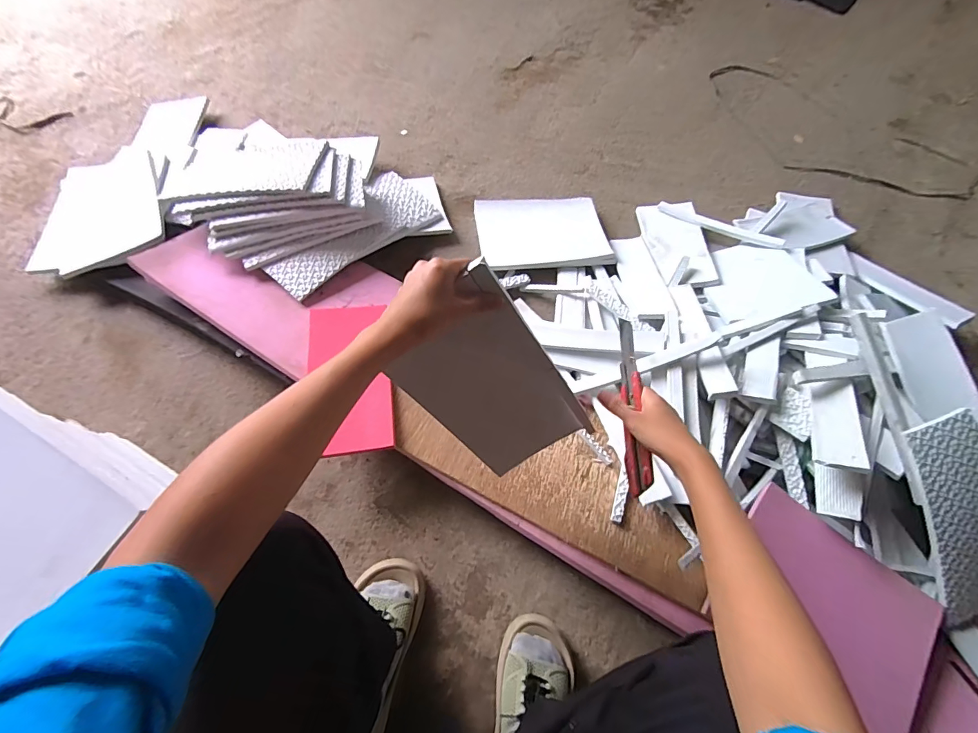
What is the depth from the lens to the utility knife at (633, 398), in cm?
49.0
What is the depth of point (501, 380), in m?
0.48
